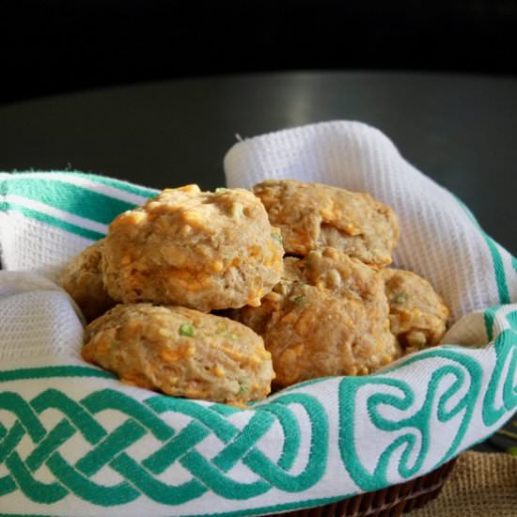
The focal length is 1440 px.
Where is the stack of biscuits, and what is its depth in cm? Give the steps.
Location: (251, 290)
Edges: (73, 296), (429, 285)
Span in the image = √((429 − 73)² + (296 − 285)²) = 356 px
Physical span ≈ 13.6 cm
Distance = focal length × physical span / span in the image = 1440 × 13.6 / 356 = 55.0 cm
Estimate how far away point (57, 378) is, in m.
0.523
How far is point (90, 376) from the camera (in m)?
0.518
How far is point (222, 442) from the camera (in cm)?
51.3
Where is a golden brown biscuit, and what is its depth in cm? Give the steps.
Location: (180, 352)
Edges: (86, 332), (273, 373)
Span in the image = √((273 − 86)² + (373 − 332)²) = 191 px
Physical span ≈ 6.9 cm
Distance = focal length × physical span / span in the image = 1440 × 6.9 / 191 = 52.0 cm
